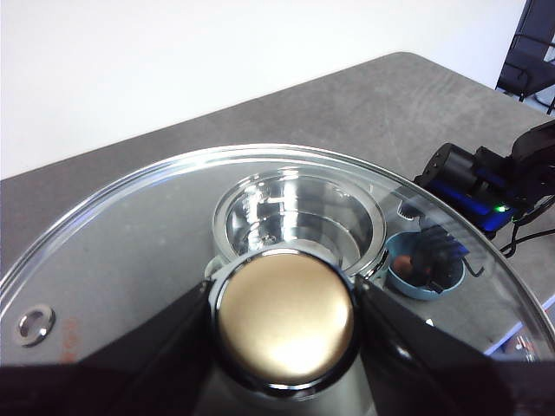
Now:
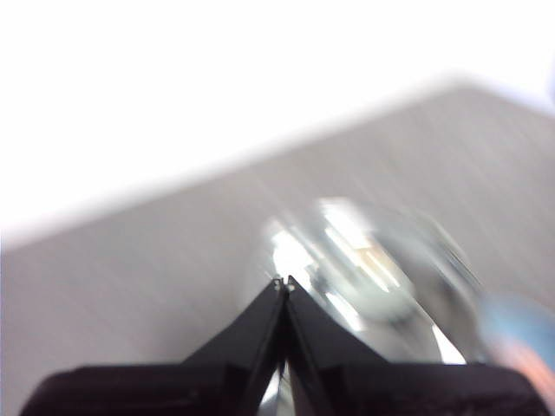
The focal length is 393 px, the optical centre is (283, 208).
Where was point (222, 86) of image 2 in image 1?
[170, 27]
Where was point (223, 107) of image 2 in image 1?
[172, 48]
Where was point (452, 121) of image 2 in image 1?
[384, 68]
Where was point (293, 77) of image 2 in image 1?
[239, 21]
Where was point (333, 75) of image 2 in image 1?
[276, 20]
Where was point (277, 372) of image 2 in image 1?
on the gripper
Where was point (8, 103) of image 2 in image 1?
out of view
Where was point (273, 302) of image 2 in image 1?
on the gripper
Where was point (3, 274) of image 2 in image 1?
out of view
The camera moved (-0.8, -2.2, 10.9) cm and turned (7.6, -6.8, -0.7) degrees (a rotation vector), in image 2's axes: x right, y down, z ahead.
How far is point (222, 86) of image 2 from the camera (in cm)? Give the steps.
In image 1: (170, 27)
Lens distortion: small
With the camera's turn undone = (170, 27) rotated by (-7.6, 6.8, 0.7) degrees = (225, 90)
Parallax in y = 90 - 86 = 4 px, too small to triangulate
Depth ≈ 78.5 cm
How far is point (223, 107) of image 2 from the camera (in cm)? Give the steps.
In image 1: (172, 48)
Lens distortion: small
With the camera's turn undone = (172, 48) rotated by (-7.6, 6.8, 0.7) degrees = (226, 108)
Parallax in x = 226 - 223 = 3 px, too small to triangulate
Depth ≈ 80.5 cm
